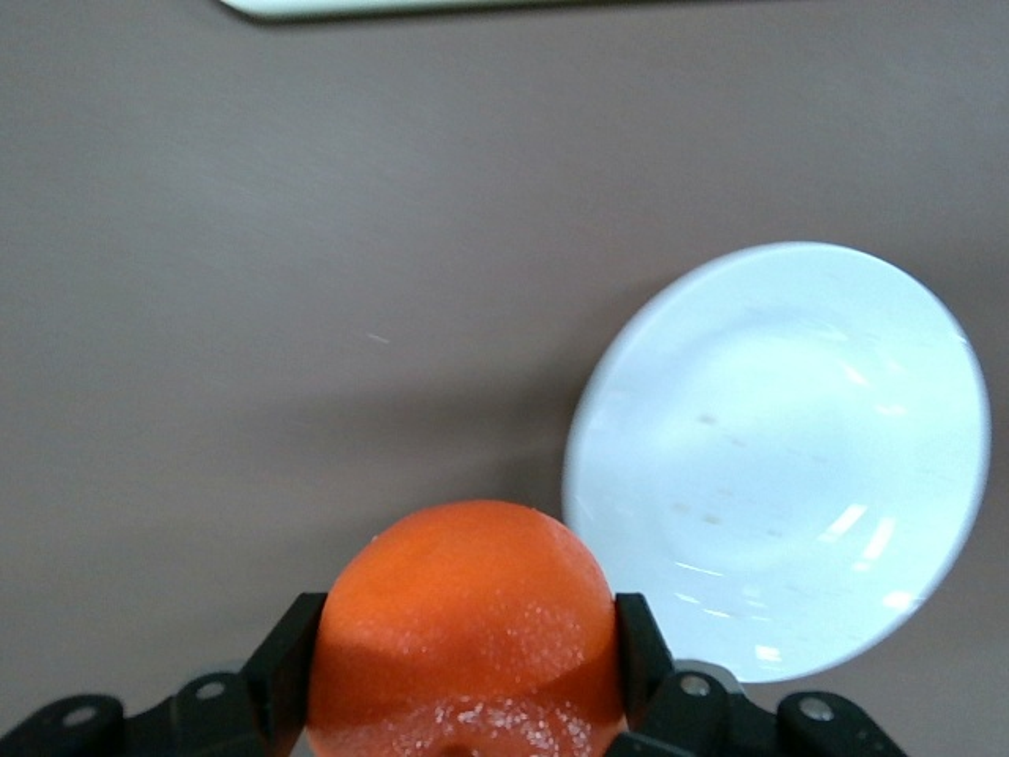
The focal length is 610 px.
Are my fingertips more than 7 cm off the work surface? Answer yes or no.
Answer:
Yes.
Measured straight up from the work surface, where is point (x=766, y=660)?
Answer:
1.6 cm.
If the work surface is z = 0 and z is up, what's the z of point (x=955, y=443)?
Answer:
2.5 cm.
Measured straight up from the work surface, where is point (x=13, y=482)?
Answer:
0.0 cm.
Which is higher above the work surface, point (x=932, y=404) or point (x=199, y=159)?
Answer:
Point (x=932, y=404).
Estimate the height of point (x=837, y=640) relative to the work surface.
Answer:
2.0 cm.
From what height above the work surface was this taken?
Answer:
29.3 cm.
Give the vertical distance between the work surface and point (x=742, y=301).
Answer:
2.2 cm.
